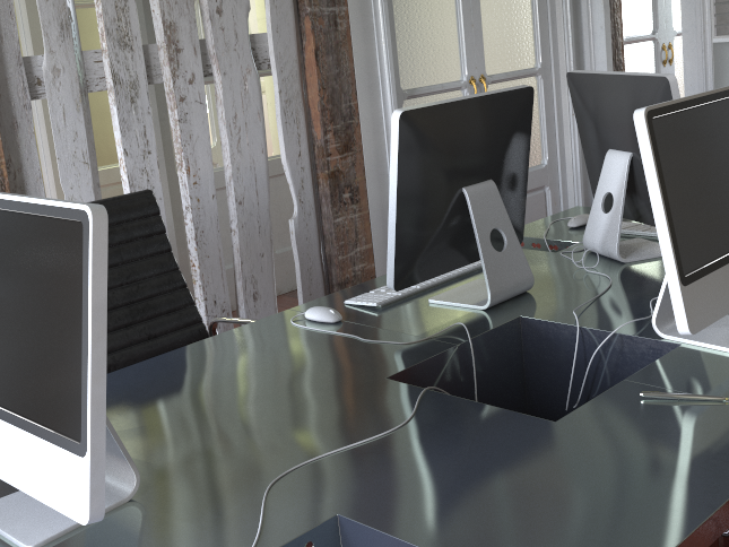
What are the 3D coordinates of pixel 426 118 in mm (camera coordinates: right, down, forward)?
(136, -340, 2166)

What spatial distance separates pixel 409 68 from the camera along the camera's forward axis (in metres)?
3.77

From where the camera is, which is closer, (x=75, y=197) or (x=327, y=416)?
(x=327, y=416)

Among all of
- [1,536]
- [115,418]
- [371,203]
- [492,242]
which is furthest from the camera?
[371,203]

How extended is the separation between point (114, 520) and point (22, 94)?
158 centimetres

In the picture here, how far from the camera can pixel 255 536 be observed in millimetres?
1422

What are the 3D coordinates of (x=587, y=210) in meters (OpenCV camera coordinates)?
(0.72, -0.20, 3.21)

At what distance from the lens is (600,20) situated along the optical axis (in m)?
4.34

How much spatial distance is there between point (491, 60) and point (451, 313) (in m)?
2.07

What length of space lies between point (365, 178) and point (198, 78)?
2.49 ft

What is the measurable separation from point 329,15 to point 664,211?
1.94 m

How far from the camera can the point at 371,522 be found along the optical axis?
1.42m

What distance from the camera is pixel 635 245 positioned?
2681 millimetres

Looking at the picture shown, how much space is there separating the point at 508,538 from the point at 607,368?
839 mm

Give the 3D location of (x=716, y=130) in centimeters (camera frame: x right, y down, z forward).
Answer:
(68, -28, 188)

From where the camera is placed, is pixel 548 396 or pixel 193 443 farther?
pixel 548 396

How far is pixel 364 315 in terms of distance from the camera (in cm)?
236

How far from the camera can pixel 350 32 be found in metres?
3.46

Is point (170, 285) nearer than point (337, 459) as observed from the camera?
No

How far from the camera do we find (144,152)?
3013 mm

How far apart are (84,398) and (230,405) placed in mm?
593

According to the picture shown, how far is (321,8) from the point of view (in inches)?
132

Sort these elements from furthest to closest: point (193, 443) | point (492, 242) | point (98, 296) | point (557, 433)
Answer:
point (492, 242)
point (193, 443)
point (557, 433)
point (98, 296)
